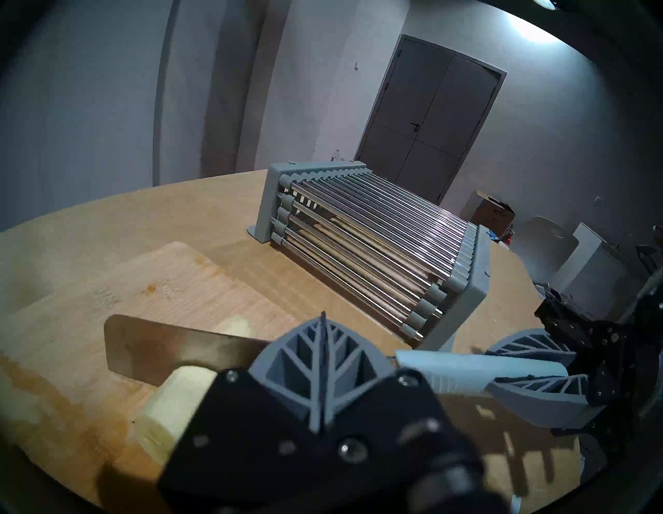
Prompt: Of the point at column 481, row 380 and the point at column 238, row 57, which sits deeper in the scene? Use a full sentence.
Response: Of the two, the point at column 481, row 380 and the point at column 238, row 57, the farther is the point at column 238, row 57.

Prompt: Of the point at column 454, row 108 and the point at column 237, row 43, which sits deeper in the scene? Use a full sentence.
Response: Of the two, the point at column 454, row 108 and the point at column 237, row 43, the farther is the point at column 454, row 108.

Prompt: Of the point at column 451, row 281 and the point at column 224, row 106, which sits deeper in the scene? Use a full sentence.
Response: Of the two, the point at column 451, row 281 and the point at column 224, row 106, the farther is the point at column 224, row 106.

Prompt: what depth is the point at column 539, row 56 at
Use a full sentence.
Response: The photo places the point at column 539, row 56 at a depth of 2.43 m.

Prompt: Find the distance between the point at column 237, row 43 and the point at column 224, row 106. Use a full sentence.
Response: The distance separating the point at column 237, row 43 and the point at column 224, row 106 is roughly 0.41 m.

